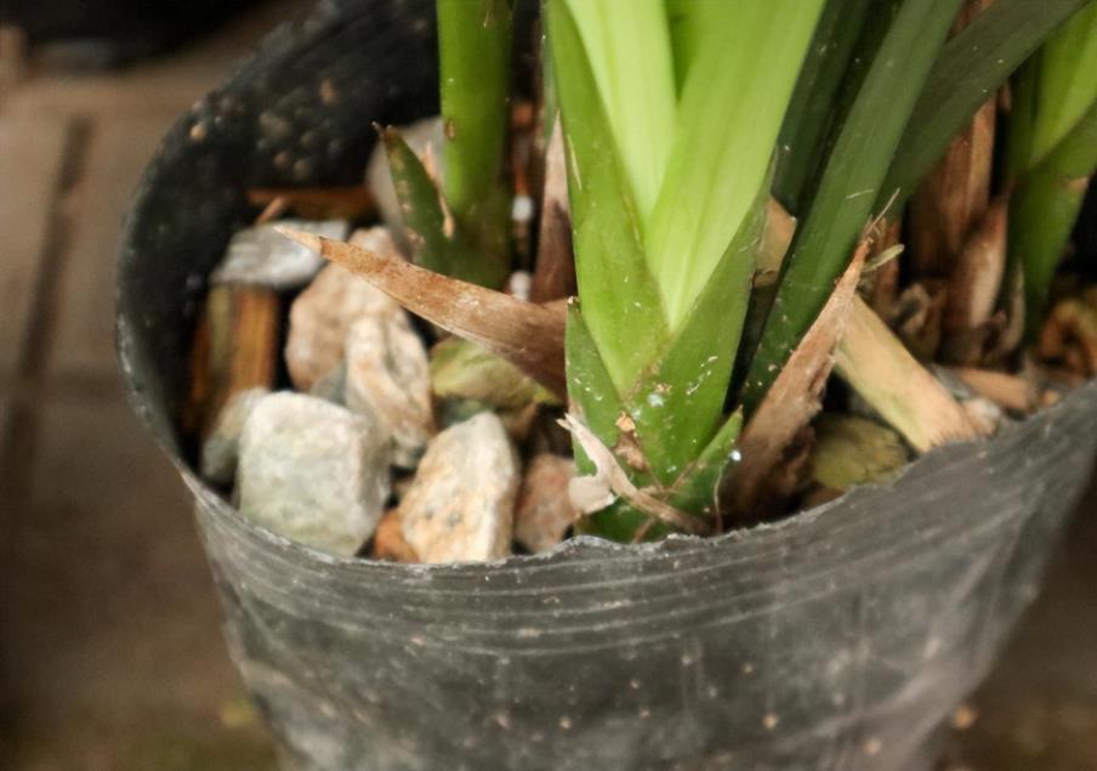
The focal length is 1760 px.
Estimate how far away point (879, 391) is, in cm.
33.8
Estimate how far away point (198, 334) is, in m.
0.391
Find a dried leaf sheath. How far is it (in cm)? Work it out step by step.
Position in the image: (462, 309)
Opposite edges: (278, 228), (562, 355)
Size in pixels = sqrt((562 - 278)**2 + (355 - 228)**2) = 311 px
Real size ~ 5.6 cm
Distance = focal length * real size / size in pixels = 1760 * 5.6 / 311 = 31.7 cm
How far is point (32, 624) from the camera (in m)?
0.467
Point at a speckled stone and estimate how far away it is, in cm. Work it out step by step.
Position in the image: (313, 471)
Opposite edges: (251, 409), (371, 533)
Size in pixels = sqrt((371 - 251)**2 + (533 - 409)**2) = 173 px
Real size ~ 3.5 cm
Distance = focal length * real size / size in pixels = 1760 * 3.5 / 173 = 35.6 cm
